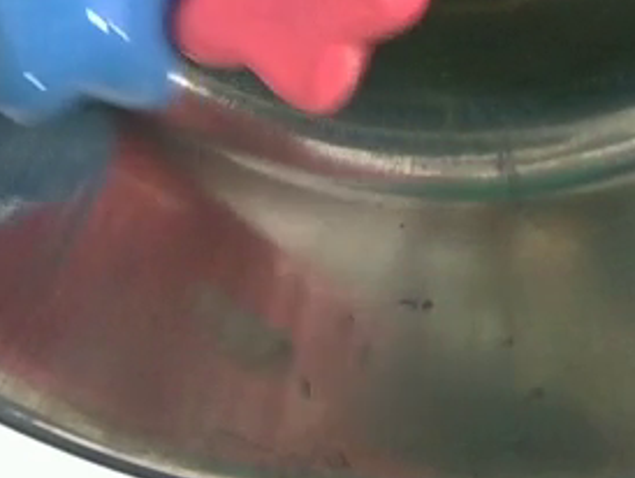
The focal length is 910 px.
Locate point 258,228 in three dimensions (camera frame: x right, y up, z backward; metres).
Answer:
(-0.006, 0.001, -0.101)

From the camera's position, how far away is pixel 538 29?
100 mm

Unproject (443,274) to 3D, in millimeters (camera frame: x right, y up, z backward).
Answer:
(14, -4, -98)

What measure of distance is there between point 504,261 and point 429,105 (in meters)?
0.020

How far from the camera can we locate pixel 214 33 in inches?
3.71

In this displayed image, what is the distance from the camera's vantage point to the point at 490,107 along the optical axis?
0.103 meters

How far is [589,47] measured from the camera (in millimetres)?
99

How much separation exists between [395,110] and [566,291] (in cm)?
2.9

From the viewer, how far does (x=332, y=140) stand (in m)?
0.105

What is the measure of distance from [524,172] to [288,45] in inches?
1.19

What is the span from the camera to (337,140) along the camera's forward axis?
106 mm

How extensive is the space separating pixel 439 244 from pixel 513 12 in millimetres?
27

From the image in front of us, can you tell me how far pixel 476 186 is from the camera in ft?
0.338

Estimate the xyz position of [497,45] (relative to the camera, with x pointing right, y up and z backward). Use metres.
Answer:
(0.020, 0.022, -0.101)

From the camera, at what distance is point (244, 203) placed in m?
0.103

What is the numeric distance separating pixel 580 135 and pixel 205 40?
4.2 centimetres

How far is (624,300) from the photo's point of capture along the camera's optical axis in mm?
92
